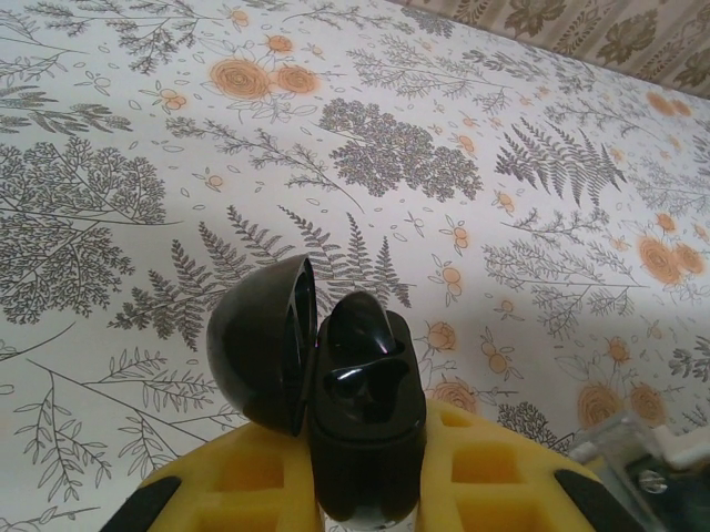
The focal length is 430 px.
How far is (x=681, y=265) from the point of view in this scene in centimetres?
37.4

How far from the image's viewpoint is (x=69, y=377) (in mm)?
183

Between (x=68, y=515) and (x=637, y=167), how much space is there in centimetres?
51.0

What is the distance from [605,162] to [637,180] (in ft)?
0.126

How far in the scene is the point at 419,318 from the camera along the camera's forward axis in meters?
0.257

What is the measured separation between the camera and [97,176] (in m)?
0.231

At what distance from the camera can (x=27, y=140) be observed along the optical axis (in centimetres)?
22.8

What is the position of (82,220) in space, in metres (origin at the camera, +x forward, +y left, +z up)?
(0.218, 0.140, 0.024)

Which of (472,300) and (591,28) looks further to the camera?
(591,28)

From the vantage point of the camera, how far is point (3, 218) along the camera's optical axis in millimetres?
205

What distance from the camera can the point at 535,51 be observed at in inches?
18.64

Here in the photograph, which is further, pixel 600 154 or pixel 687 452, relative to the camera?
pixel 600 154

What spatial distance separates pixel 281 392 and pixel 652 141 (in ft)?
1.790

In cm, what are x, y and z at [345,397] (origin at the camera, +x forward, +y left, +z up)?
(7.5, 0.2, -2.3)

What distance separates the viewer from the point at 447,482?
2.39 inches

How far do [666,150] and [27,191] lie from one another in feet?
1.874

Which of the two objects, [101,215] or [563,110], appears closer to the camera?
[101,215]

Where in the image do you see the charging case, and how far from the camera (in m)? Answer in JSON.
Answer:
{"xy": [366, 388], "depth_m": 0.078}
